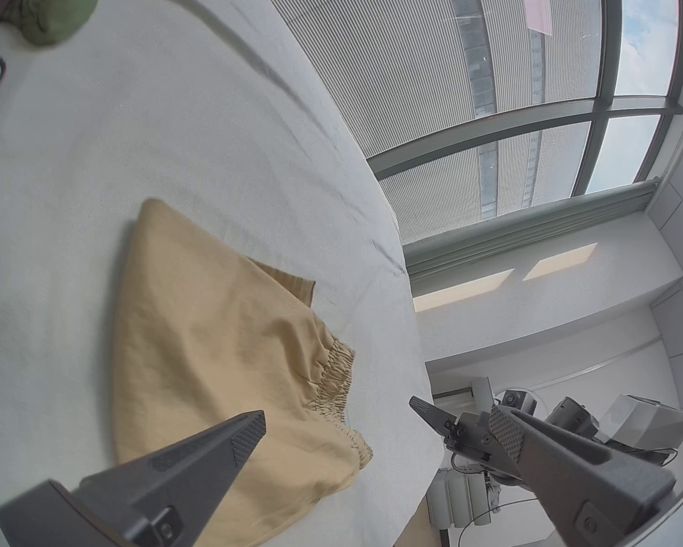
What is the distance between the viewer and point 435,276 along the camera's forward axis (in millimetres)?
2024

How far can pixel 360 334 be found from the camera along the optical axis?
45.1cm

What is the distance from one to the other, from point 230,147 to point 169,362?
0.260m

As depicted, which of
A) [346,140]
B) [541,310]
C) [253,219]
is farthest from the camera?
[541,310]

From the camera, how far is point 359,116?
44.21 inches

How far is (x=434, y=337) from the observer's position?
1849mm

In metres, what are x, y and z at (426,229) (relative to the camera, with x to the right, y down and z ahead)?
(0.654, -0.347, 1.763)

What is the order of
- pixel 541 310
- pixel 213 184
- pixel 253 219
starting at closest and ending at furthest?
pixel 213 184, pixel 253 219, pixel 541 310

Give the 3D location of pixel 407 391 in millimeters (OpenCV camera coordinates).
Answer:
(182, 335, 608)

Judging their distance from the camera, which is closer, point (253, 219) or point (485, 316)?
point (253, 219)

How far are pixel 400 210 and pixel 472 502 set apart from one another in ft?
8.370

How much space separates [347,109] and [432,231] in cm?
110.6

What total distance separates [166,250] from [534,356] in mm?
2827

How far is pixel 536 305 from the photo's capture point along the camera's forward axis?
1.527 meters

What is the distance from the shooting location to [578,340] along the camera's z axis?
5.493 ft

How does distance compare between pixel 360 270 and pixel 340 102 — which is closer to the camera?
pixel 360 270

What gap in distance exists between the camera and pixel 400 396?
545 millimetres

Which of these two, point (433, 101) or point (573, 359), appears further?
point (573, 359)

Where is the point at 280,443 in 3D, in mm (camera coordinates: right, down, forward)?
(-47, 120, 145)

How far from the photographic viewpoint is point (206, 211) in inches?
8.55

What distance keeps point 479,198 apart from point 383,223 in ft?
3.217

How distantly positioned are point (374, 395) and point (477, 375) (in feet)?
7.397

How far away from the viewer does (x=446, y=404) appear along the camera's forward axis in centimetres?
206.1
